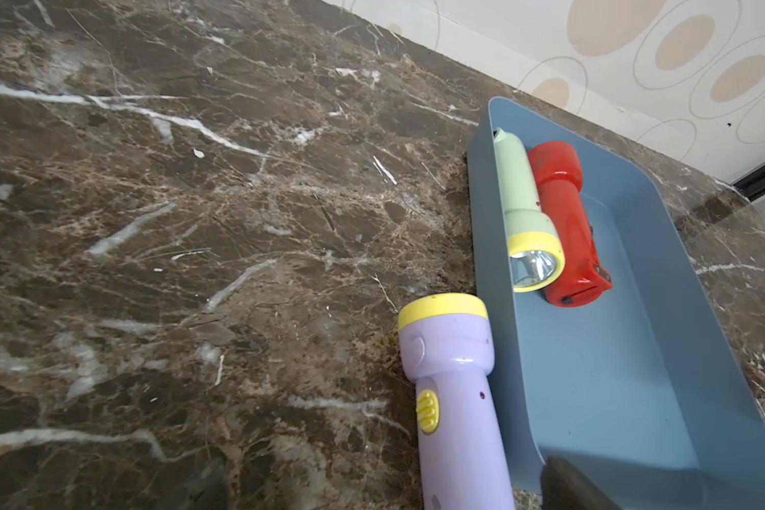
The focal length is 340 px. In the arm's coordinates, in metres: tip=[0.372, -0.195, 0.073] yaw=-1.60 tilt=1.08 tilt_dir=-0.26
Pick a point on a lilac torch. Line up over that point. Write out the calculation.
Lilac torch: pixel (461, 457)
Where the gripper would land: (325, 492)
Gap right in the picture ~ 0.046 m
Gap up in the picture ~ 0.010 m
Picture right, in the arm's axes = (cos(yaw), sin(yaw)) = (cos(-1.60), sin(-1.60)) = (-0.029, -1.000)
Picture up, in the arm's axes = (-sin(yaw), cos(yaw)) = (1.000, -0.029)
Move = gap right * picture right + gap up * picture up = 0.046 * (-0.029, -1.000) + 0.010 * (1.000, -0.029) = (0.009, -0.046) m
Goal = tip + move = (0.372, -0.195) + (0.009, -0.046) = (0.381, -0.241) m
Length of the move = sqrt(0.009**2 + (-0.046)**2) = 0.047 m
Lined up before the move (within 0.02 m)? 0.047 >= 0.02, so no
